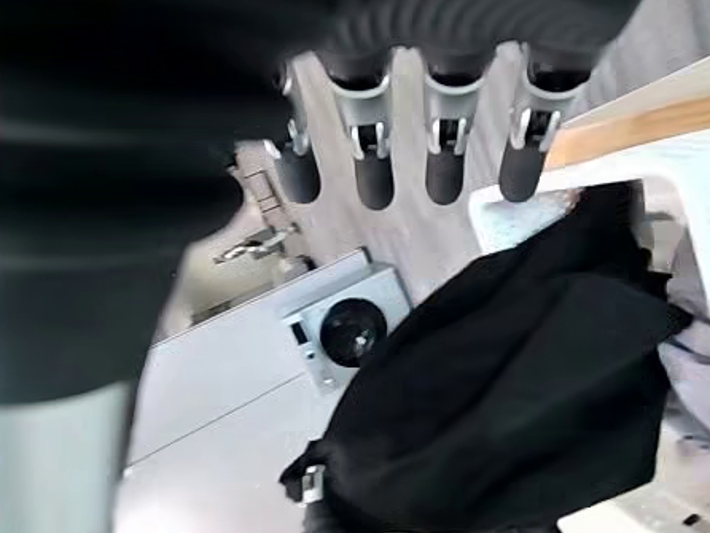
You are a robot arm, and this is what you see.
What's the distance from my viewpoint to pixel x=550, y=35? I need it in centimetres.
8.3

Can you tell if pixel x=309, y=31 is closer to the camera than pixel x=564, y=66?
yes

What depth would a depth sensor at the camera report for pixel x=81, y=252? I need it in centimetres.
6.2

Estimate the distance between the camera and pixel x=502, y=7. I need it in centimetres.
7.5

Which is further off, pixel x=438, y=147 or pixel x=639, y=131?
pixel x=639, y=131

